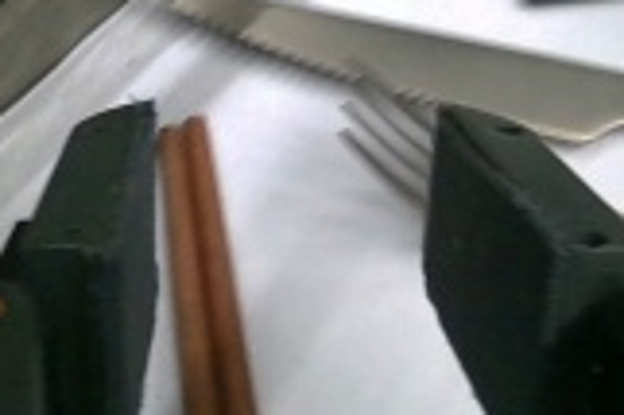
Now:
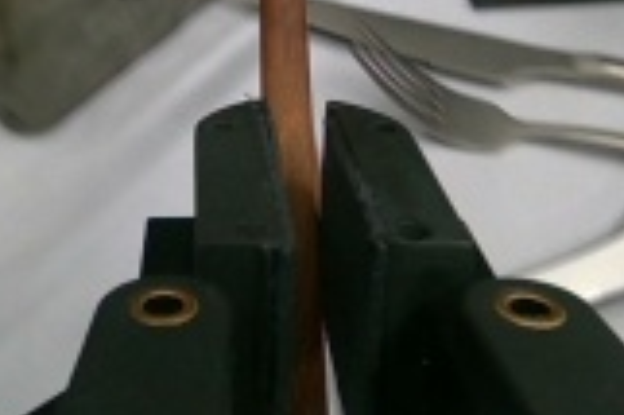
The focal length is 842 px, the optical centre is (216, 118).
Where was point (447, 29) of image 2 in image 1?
[488, 46]
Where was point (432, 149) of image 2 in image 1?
hidden
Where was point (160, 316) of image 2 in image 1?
on the gripper
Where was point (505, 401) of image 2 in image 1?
on the gripper
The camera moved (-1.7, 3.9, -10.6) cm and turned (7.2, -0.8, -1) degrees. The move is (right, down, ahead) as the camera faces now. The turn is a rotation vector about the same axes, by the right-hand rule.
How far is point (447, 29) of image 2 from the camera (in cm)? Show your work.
In image 1: (488, 46)
Lens distortion: small
Corrected for the turn = (488, 46) rotated by (-7.2, 0.8, 1) degrees = (501, 157)
Parallax in y = 157 - 29 = 128 px
Pixels from centre = 157 - 118 = 39 px
Depth = (focal length × move down - pixels from centre × move ahead) / parallax = (842 × 3.9 - 39 × (-10.6)) / 128 = (3283.8 - (-413.4)) / 128 = 3697.2 / 128 = 28.9 cm
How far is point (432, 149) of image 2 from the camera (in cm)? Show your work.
In image 1: hidden, so can't triangulate
Depth ≈ 25.3 cm
